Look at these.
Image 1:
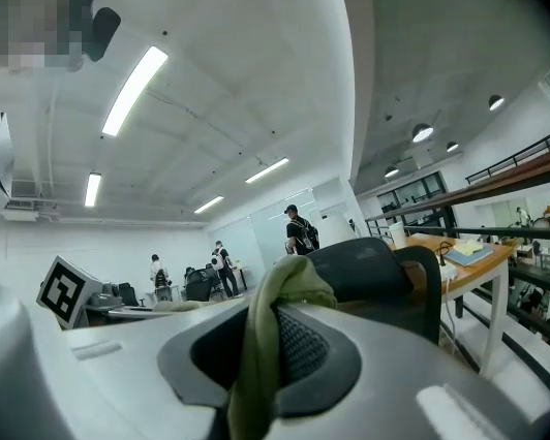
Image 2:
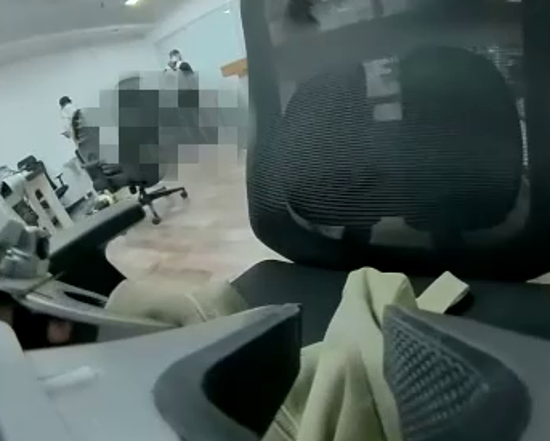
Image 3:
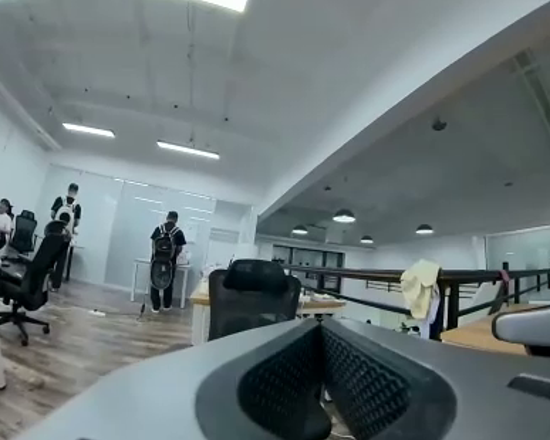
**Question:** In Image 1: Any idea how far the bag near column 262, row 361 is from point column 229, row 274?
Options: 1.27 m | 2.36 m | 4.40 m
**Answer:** 4.40 m

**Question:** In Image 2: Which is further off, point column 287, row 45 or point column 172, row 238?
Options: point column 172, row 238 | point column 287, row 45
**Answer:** point column 172, row 238

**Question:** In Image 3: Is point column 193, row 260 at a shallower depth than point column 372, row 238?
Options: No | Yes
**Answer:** Yes

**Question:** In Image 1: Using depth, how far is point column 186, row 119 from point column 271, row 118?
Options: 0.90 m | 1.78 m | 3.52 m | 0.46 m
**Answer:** 1.78 m

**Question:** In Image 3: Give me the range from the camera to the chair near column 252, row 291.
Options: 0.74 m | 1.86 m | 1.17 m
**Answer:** 1.17 m

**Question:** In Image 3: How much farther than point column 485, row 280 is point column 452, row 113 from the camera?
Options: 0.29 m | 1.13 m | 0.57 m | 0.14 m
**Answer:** 1.13 m

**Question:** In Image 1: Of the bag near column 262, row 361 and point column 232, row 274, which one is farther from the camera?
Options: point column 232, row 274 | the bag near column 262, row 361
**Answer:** point column 232, row 274

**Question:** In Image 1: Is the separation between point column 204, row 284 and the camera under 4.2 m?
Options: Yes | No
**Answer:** Yes

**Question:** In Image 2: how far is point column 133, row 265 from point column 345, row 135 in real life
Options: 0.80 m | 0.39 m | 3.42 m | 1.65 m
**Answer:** 1.65 m

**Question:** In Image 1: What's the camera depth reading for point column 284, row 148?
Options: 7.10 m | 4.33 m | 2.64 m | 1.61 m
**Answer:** 4.33 m

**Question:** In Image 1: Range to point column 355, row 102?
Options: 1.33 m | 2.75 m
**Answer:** 1.33 m

